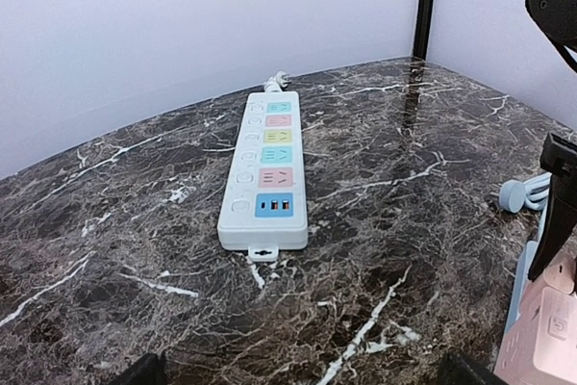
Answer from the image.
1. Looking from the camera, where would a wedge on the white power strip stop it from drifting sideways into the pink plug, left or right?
right
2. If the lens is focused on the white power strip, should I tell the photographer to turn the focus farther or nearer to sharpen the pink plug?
nearer
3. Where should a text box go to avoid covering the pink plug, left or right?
left
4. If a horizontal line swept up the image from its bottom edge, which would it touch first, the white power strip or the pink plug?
the pink plug
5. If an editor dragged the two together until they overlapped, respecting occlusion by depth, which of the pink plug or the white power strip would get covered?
the white power strip
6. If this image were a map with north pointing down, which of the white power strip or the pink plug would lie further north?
the pink plug
